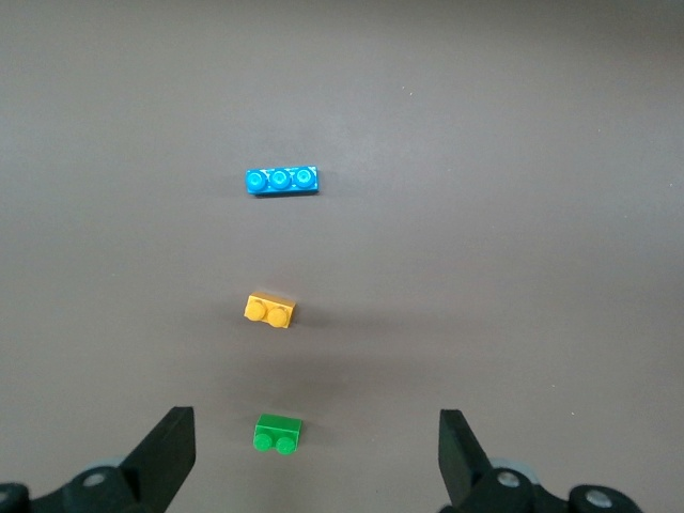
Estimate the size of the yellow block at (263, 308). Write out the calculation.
True size ≈ 6.2 cm
Opposite edges: (246, 303), (291, 316)
Apparent size = √((291 - 246)² + (316 - 303)²) = 47 px
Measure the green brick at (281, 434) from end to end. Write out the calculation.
True size ≈ 6.2 cm
Opposite edges: (256, 430), (299, 438)
Apparent size = √((299 - 256)² + (438 - 430)²) = 44 px
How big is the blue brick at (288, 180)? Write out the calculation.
True size ≈ 9.1 cm
Opposite edges: (246, 182), (316, 179)
Apparent size = √((316 - 246)² + (182 - 179)²) = 70 px
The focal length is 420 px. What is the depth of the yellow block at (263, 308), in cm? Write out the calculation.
Distance from the camera = focal length · true size / apparent size = 420 · 6.2 / 47 = 55.4 cm
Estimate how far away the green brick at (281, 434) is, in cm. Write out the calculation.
Distance from the camera = focal length · true size / apparent size = 420 · 6.2 / 44 = 59.2 cm
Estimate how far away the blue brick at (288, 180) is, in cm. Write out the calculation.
Distance from the camera = focal length · true size / apparent size = 420 · 9.1 / 70 = 54.6 cm
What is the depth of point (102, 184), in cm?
58.5
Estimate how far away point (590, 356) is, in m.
0.621
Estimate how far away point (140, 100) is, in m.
0.574
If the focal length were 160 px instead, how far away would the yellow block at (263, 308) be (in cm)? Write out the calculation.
Distance from the camera = focal length · true size / apparent size = 160 · 6.2 / 47 = 21.1 cm
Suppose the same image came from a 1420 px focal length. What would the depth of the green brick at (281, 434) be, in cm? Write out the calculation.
Distance from the camera = focal length · true size / apparent size = 1420 · 6.2 / 44 = 200.1 cm
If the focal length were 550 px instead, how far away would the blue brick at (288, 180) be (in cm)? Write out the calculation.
Distance from the camera = focal length · true size / apparent size = 550 · 9.1 / 70 = 71.5 cm
